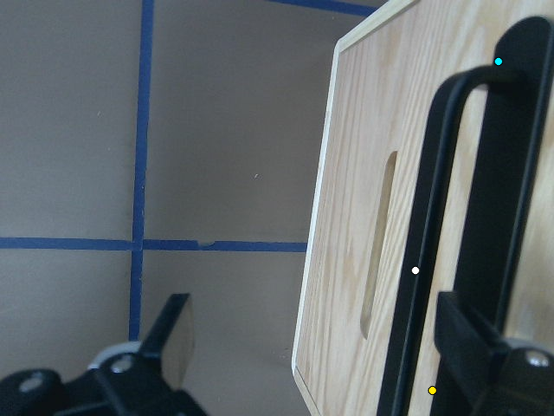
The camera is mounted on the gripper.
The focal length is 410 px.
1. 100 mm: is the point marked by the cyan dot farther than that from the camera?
Yes.
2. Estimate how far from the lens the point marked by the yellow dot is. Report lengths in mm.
173 mm.
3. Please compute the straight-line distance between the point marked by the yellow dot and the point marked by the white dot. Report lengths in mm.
61 mm.
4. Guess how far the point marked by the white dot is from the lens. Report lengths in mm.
150 mm.
